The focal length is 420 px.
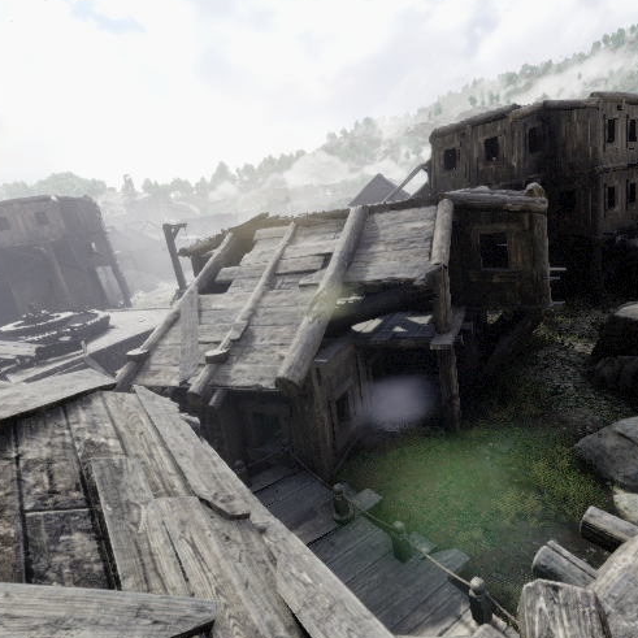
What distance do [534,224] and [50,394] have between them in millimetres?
10410

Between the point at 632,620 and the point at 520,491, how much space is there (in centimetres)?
624

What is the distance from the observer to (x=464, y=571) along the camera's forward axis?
254 inches

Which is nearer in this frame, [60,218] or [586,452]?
[586,452]

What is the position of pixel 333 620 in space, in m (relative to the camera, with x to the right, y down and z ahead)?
(0.10, 1.96, 2.58)

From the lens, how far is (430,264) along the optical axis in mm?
9374

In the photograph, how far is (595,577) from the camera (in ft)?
9.07

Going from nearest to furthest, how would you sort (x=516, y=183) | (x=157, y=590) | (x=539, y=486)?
(x=157, y=590) → (x=539, y=486) → (x=516, y=183)

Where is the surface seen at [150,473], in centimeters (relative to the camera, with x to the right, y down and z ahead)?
(-147, 137, 374)

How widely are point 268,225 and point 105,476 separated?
10951 mm

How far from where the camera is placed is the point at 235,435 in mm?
9878

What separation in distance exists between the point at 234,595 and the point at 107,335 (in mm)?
21280

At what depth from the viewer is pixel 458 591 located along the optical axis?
5759 millimetres

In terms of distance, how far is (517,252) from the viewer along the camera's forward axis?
10551 millimetres

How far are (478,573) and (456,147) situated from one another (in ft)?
61.5

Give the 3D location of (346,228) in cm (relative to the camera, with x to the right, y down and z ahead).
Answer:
(77, -239, 1121)

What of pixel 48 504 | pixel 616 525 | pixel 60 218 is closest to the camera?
pixel 48 504

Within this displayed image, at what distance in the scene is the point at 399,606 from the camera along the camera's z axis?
5712 mm

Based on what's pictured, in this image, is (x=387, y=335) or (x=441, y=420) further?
(x=441, y=420)

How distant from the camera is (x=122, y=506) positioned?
3.07 meters

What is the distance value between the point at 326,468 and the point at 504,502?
3.81 metres

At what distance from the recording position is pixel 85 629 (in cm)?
213

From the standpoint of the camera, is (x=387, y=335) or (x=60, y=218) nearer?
(x=387, y=335)
